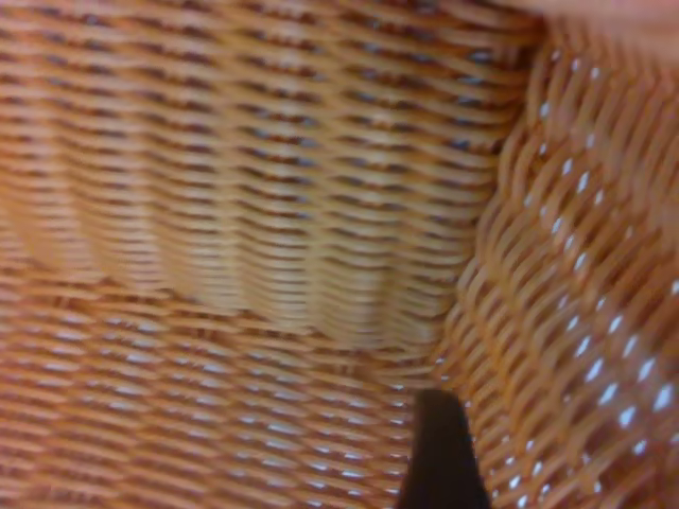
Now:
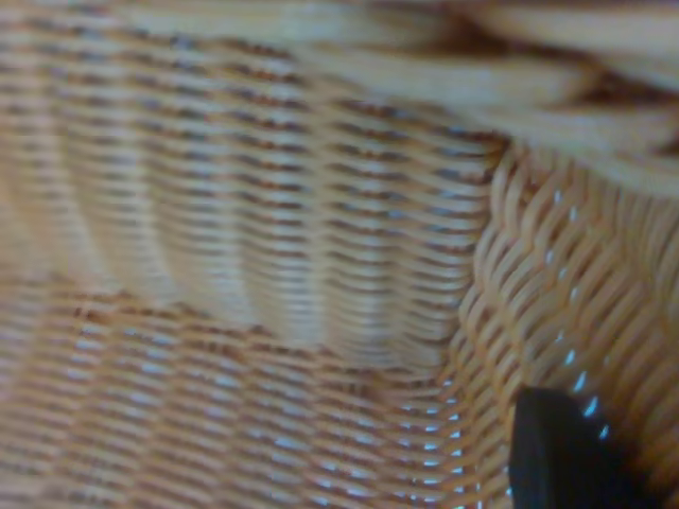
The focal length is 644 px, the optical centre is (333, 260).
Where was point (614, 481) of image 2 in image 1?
on the gripper
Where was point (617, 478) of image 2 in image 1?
on the gripper
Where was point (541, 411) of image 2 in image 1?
on the gripper
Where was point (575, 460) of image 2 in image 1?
on the gripper
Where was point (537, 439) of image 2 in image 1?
on the gripper
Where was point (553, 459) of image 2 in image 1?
on the gripper
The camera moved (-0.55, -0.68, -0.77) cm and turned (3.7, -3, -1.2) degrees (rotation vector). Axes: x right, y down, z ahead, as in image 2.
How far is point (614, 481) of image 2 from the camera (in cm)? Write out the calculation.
Match in image 1: it moves with the camera, so can't triangulate
Depth by eye ≈ 9.1 cm
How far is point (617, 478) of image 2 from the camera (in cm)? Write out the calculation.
Match in image 1: it moves with the camera, so can't triangulate
Depth by eye ≈ 9.2 cm
